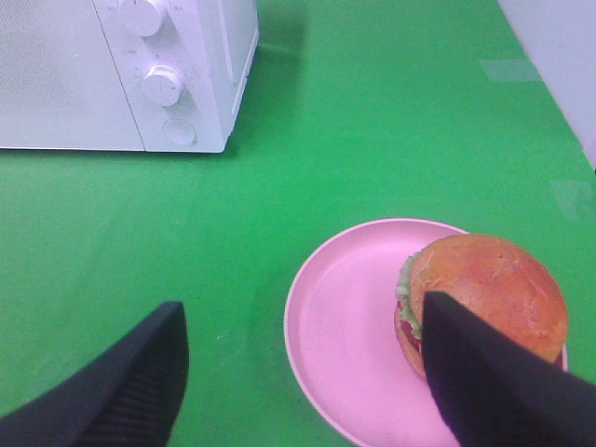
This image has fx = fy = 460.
Q: Judging from the image, how far is the surface at (289, 156) from the surface at (283, 242)? (in cm)
A: 12.8
Q: Is the surface at (250, 143) less than 100 cm out from the lens?
A: yep
Q: Say the depth of the surface at (581, 215). (in cm)
A: 48.7
Q: What is the distance between the camera and the surface at (524, 112)? (in cm)
A: 60.7
Q: Not the pixel distance, the real one: how far is the surface at (240, 47) from the surface at (581, 215)? (in cm)
A: 43.2
Q: The surface at (283, 242) — depth? (in cm)
A: 46.4
Q: dist the surface at (250, 143) to the surface at (155, 167)? (in cm)
A: 11.4
